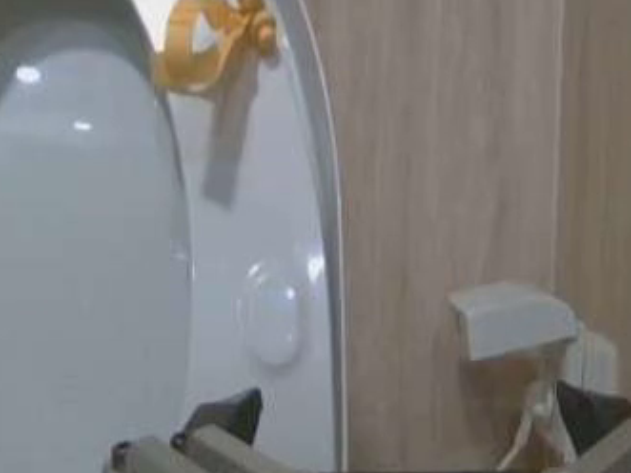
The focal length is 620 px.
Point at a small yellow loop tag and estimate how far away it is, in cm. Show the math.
Location: (241, 25)
Endpoints: (154, 59), (269, 12)
Size in pixels = √((269 − 154)² + (59 − 12)²) = 124 px
Real size ≈ 7.2 cm
Depth = focal length × real size / size in pixels = 620 × 7.2 / 124 = 36.0 cm
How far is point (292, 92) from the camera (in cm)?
39.0
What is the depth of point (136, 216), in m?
0.41
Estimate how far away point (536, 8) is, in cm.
72.8
